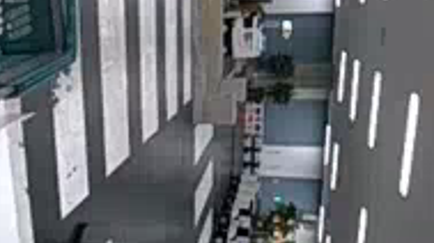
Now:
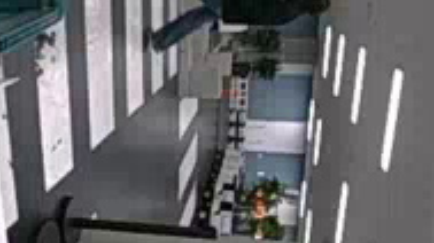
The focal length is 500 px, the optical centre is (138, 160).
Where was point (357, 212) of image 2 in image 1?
[376, 238]
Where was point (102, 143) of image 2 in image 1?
[117, 170]
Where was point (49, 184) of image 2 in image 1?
[64, 211]
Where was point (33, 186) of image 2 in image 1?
[49, 214]
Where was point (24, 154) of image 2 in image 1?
[40, 182]
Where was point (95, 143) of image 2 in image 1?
[110, 170]
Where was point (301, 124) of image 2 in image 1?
[318, 149]
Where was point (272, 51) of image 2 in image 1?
[286, 77]
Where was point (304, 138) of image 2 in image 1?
[320, 163]
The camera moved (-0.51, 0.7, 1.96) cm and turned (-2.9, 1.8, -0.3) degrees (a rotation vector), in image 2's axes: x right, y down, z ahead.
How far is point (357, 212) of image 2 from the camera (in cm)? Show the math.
Match in image 1: (376, 238)
Lens distortion: small
Corrected for the turn = (376, 238) rotated by (2.9, -1.8, 0.3) degrees = (355, 213)
Disparity in x = 355 - 357 = -2 px, too small to triangulate
Estimated depth ≈ 759.1 cm
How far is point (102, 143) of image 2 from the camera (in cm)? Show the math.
Match in image 1: (117, 170)
Lens distortion: small
Corrected for the turn = (117, 170) rotated by (2.9, -1.8, 0.3) degrees = (101, 145)
Disparity in y = 145 - 143 = 2 px, too small to triangulate
Estimated depth ≈ 356.8 cm
